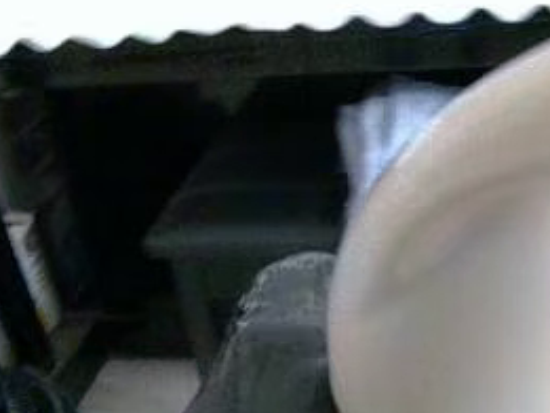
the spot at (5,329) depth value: 120 cm
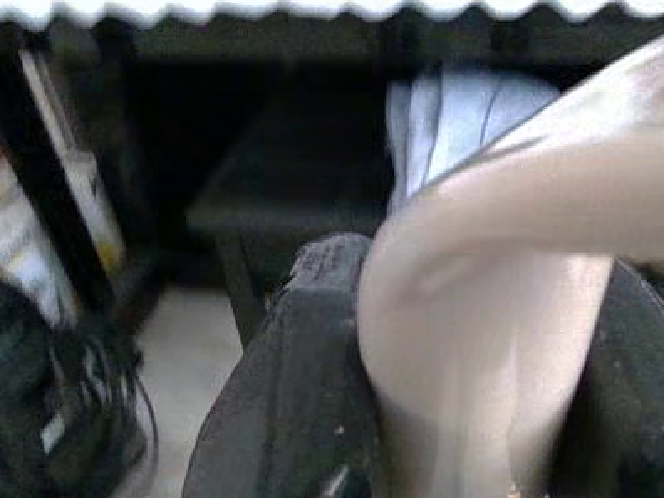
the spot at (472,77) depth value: 67 cm
